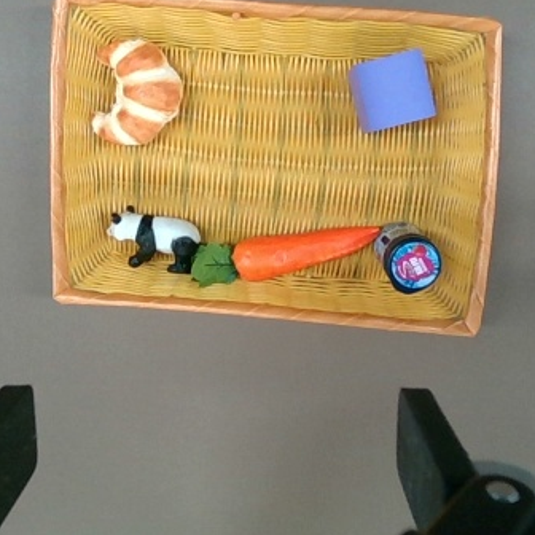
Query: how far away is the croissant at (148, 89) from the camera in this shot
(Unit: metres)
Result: 0.557
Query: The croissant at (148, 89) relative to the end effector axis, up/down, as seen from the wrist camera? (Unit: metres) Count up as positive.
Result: 0.119
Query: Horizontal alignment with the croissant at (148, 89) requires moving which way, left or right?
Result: left
